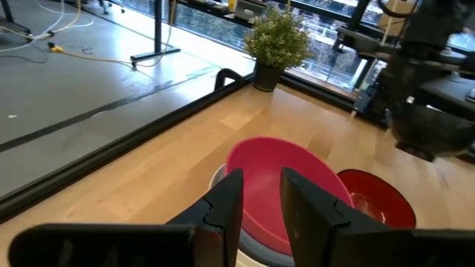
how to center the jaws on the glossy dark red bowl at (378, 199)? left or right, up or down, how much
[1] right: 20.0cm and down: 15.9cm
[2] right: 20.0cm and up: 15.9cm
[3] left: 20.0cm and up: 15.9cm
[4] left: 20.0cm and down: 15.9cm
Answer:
[1] right: 20.0cm and down: 15.9cm
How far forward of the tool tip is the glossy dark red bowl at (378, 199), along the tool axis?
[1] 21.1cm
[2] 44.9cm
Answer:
[1] 21.1cm
